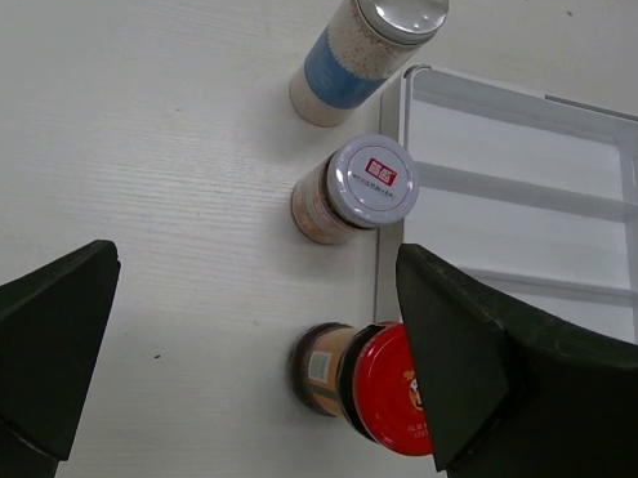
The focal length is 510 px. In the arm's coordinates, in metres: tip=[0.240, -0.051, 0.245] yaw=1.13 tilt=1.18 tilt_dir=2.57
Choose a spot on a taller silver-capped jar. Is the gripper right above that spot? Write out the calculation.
Taller silver-capped jar: at (395, 8)
Where the gripper would land: (172, 303)
Offset right in the picture ≈ 0.103 m
Offset up in the picture ≈ 0.161 m
Picture right, in the arm's axes = (cos(yaw), sin(yaw)) = (cos(1.13), sin(1.13)) = (0.427, 0.904)
Picture up, in the arm's axes = (-sin(yaw), cos(yaw)) = (-0.904, 0.427)
Move = offset right × picture right + offset up × picture up = 0.103 × (0.427, 0.904) + 0.161 × (-0.904, 0.427) = (-0.102, 0.162) m
Goal = tip + move = (0.240, -0.051) + (-0.102, 0.162) = (0.138, 0.111) m
Length of the move = √((-0.102)² + 0.162²) = 0.191 m
Lined up (within 0.02 m)? 0.191 ≥ 0.02, so no
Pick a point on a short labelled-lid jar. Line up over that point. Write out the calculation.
Short labelled-lid jar: at (361, 191)
Where the gripper would land: (172, 303)
Offset right in the picture ≈ 0.105 m
Offset up in the picture ≈ 0.066 m
Picture right, in the arm's axes = (cos(yaw), sin(yaw)) = (cos(1.13), sin(1.13)) = (0.427, 0.904)
Picture up, in the arm's axes = (-sin(yaw), cos(yaw)) = (-0.904, 0.427)
Move = offset right × picture right + offset up × picture up = 0.105 × (0.427, 0.904) + 0.066 × (-0.904, 0.427) = (-0.015, 0.123) m
Goal = tip + move = (0.240, -0.051) + (-0.015, 0.123) = (0.225, 0.072) m
Length of the move = √((-0.015)² + 0.123²) = 0.124 m
Lined up to begin with (within 0.02 m)? 0.124 ≥ 0.02, so no
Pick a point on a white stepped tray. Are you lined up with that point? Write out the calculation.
White stepped tray: at (541, 201)
Where the gripper would land: (172, 303)
Offset right in the picture ≈ 0.330 m
Offset up in the picture ≈ 0.097 m
Picture right, in the arm's axes = (cos(yaw), sin(yaw)) = (cos(1.13), sin(1.13)) = (0.427, 0.904)
Picture up, in the arm's axes = (-sin(yaw), cos(yaw)) = (-0.904, 0.427)
Move = offset right × picture right + offset up × picture up = 0.330 × (0.427, 0.904) + 0.097 × (-0.904, 0.427) = (0.053, 0.340) m
Goal = tip + move = (0.240, -0.051) + (0.053, 0.340) = (0.293, 0.289) m
Length of the move = √(0.053² + 0.340²) = 0.344 m
Lined up (within 0.02 m)? 0.344 ≥ 0.02, so no
